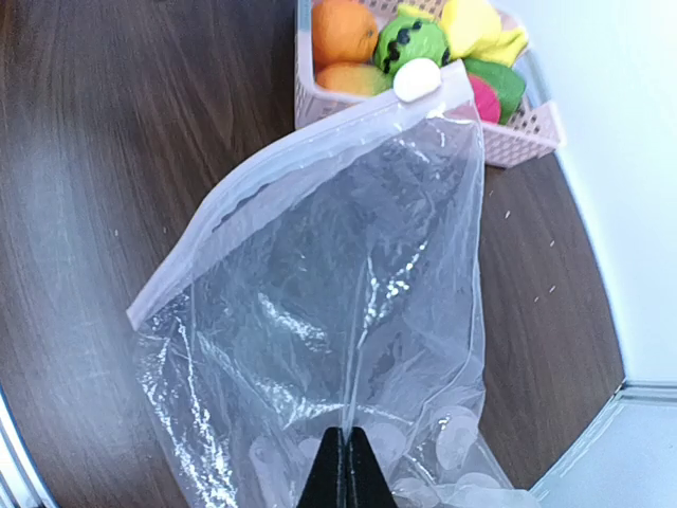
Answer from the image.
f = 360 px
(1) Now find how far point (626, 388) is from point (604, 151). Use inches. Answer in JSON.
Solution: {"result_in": 15.3}
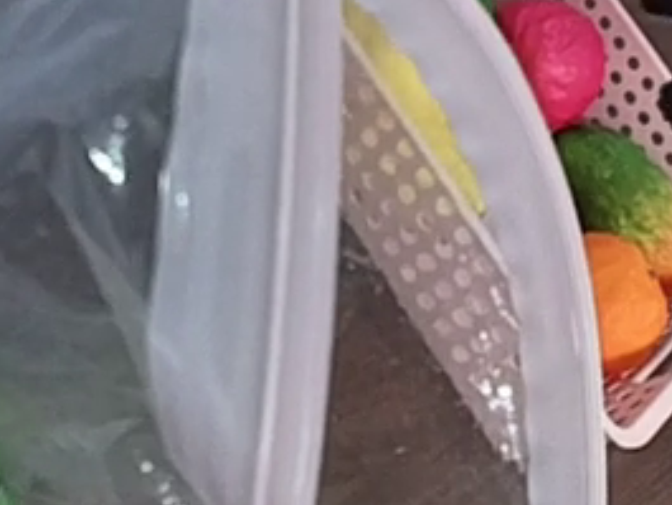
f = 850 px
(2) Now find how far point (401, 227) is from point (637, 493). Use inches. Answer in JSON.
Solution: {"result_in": 8.2}
